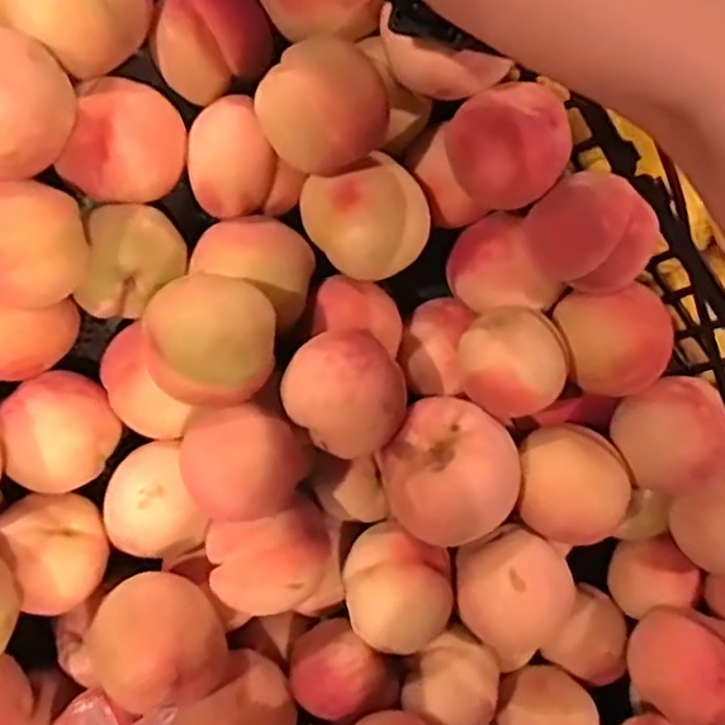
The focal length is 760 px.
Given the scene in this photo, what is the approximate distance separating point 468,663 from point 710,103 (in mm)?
355

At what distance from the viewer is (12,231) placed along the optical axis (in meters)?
0.359

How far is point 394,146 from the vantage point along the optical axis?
0.456 meters

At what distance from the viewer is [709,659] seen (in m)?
0.461

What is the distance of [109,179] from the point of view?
1.357 ft

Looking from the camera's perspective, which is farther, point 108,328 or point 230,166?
point 108,328

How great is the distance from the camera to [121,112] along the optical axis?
0.397m

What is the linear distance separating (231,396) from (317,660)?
17.8 cm

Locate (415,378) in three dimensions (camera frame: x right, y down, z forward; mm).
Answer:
(34, 10, 484)

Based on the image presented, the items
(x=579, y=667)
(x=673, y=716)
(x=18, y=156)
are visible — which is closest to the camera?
(x=18, y=156)

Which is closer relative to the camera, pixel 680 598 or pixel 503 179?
pixel 503 179

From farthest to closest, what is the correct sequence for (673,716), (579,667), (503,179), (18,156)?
1. (579,667)
2. (673,716)
3. (503,179)
4. (18,156)

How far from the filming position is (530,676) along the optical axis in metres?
0.513

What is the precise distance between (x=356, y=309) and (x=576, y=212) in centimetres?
13.6

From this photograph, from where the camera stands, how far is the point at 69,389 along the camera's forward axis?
0.434m

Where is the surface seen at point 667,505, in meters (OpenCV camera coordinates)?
(0.198, 0.092, 0.491)

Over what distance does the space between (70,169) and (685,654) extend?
1.508 ft

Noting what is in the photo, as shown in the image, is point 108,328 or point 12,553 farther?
point 108,328

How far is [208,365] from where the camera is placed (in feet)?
1.226

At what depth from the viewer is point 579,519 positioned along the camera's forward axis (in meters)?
0.433

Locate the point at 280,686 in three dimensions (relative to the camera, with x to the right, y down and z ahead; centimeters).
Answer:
(-4.8, 19.3, 46.0)

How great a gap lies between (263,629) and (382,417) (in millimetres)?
182

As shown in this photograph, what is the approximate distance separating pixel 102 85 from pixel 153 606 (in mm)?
278
